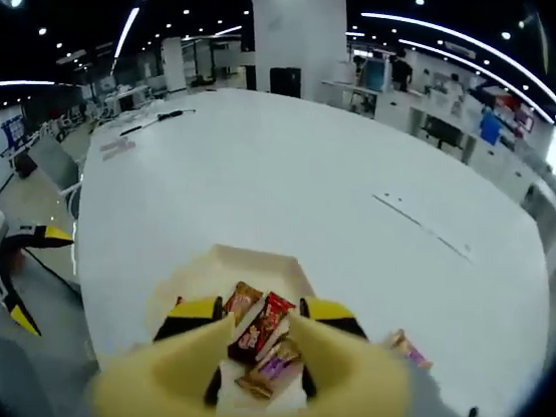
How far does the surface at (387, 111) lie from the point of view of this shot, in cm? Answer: 184.2
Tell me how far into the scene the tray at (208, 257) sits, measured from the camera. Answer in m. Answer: 0.271
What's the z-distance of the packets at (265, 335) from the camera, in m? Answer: 0.199
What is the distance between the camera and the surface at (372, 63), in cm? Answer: 172.4
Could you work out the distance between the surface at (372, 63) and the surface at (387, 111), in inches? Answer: 22.6
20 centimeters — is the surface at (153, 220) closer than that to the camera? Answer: No.
